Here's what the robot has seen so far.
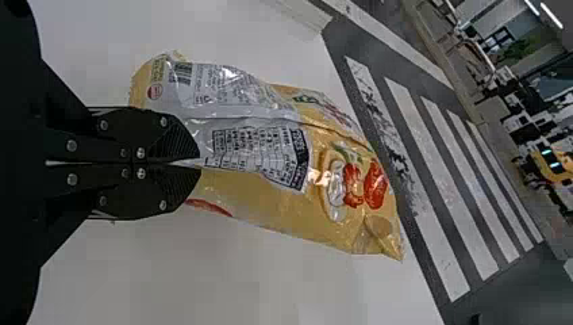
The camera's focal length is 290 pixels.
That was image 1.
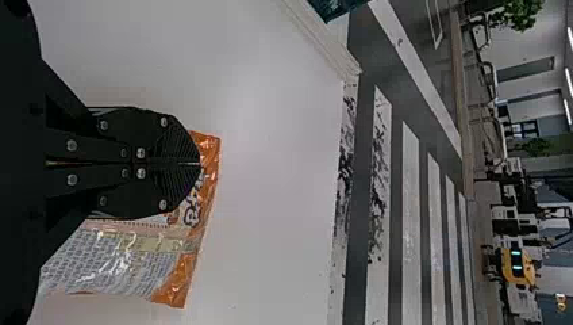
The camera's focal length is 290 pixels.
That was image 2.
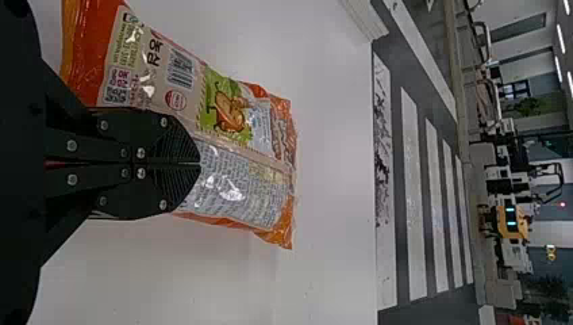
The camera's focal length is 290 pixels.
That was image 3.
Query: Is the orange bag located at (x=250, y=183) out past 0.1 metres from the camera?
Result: yep
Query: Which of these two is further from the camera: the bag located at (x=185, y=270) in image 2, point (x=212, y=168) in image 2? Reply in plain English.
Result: Point (x=212, y=168) in image 2 is the more distant one.
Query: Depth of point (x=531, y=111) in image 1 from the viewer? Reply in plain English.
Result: Its depth is about 7.86 metres.
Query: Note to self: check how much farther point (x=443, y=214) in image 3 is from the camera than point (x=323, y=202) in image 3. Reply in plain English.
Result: Roughly 3.67 metres.
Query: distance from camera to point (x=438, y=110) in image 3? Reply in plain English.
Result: Roughly 4.69 metres from the viewpoint.
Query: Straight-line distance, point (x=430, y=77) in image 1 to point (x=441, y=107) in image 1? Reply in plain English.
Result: Somewhere around 0.81 metres.
